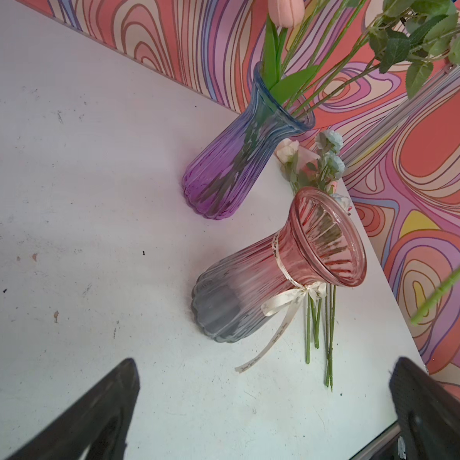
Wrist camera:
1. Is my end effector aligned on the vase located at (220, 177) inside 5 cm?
No
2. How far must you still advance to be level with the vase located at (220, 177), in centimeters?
Roughly 31.6 cm
